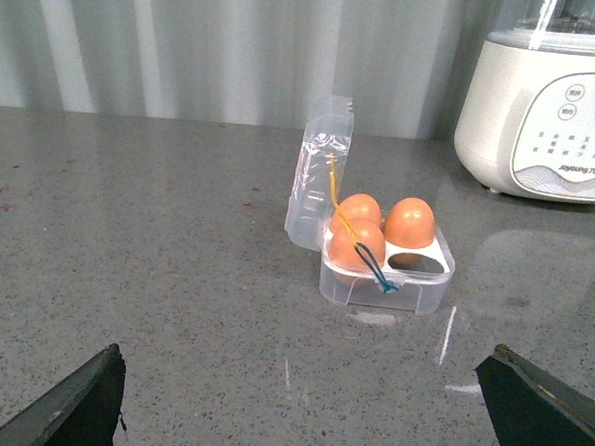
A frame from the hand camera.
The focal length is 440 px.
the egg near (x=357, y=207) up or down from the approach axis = down
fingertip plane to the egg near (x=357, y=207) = 25 cm
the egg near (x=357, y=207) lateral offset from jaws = 7 cm right
